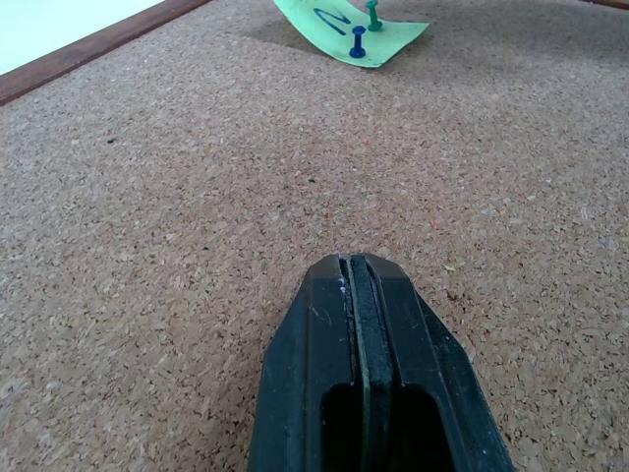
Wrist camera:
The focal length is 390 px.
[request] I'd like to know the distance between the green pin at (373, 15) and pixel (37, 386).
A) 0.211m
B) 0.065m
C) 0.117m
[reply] A)
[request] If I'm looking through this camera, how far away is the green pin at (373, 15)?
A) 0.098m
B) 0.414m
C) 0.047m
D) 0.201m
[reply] D)
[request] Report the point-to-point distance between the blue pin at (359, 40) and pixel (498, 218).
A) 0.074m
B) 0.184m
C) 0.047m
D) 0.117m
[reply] D)
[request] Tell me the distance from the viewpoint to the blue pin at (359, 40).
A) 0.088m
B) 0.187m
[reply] B)
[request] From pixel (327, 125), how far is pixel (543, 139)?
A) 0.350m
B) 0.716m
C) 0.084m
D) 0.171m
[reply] C)
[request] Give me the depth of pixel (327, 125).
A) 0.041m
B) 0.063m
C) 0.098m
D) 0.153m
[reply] D)
